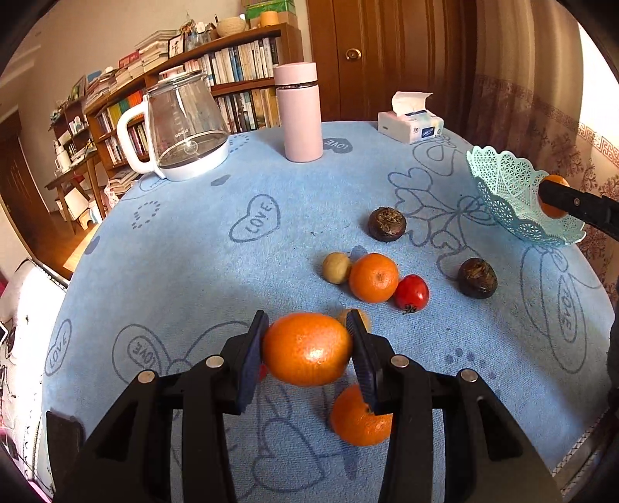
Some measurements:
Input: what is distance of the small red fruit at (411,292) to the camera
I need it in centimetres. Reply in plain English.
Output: Around 16.6 centimetres.
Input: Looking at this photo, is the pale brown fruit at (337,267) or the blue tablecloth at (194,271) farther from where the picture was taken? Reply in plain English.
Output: The blue tablecloth.
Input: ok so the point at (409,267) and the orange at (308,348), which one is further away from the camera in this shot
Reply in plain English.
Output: the point at (409,267)
